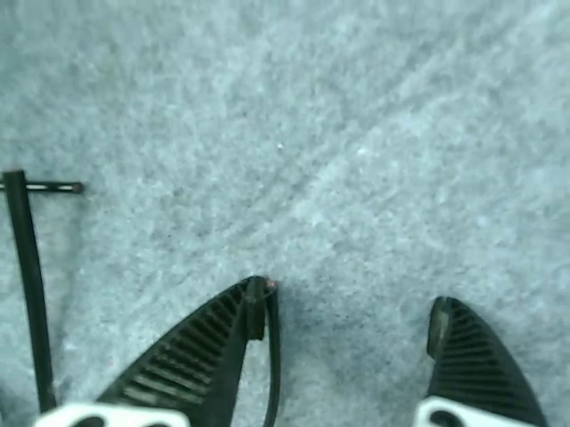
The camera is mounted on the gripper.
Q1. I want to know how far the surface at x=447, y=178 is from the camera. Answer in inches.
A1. 4.1 inches

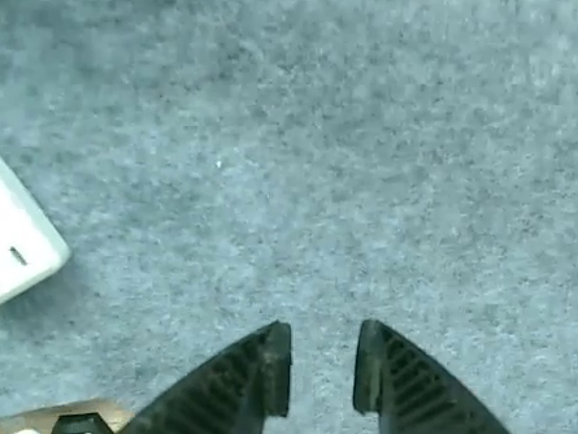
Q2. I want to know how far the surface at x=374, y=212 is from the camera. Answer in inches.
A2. 8.4 inches

